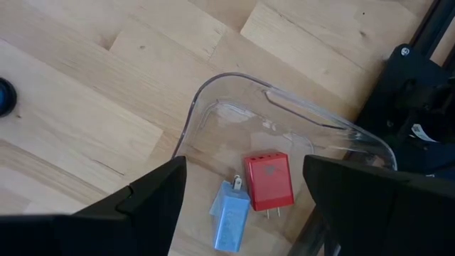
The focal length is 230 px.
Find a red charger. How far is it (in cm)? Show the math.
Location: (267, 173)
Edge pixels: (265, 154), (272, 207)
Size in the image = √((272 - 265)² + (207 - 154)²) = 53 px
Actual size ≈ 5.9 cm
Depth = focal length · actual size / size in the image = 230 · 5.9 / 53 = 25.6 cm
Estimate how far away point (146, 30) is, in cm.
26.0
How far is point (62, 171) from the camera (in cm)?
25.8
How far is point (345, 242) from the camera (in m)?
0.08
